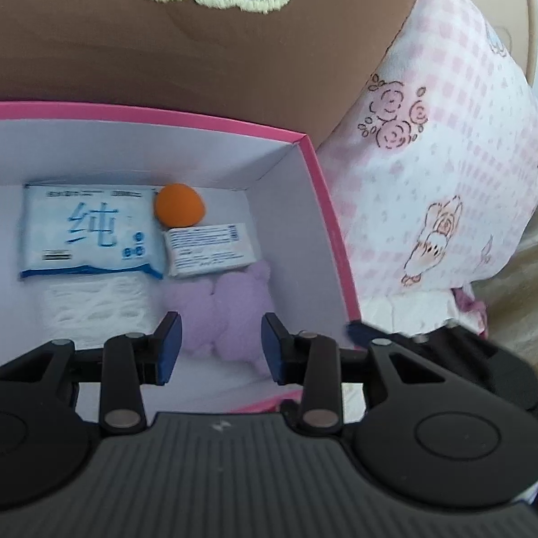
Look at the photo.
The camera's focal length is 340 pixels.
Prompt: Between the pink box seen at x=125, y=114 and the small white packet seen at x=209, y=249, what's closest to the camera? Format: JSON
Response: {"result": "pink box"}

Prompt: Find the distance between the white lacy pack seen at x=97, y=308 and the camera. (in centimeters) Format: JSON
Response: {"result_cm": 23.8}

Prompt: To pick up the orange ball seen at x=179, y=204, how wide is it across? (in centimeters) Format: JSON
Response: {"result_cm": 4.6}

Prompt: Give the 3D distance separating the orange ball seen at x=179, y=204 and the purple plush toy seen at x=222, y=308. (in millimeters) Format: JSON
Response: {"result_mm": 97}

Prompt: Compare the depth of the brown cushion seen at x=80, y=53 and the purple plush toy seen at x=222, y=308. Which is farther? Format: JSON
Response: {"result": "purple plush toy"}

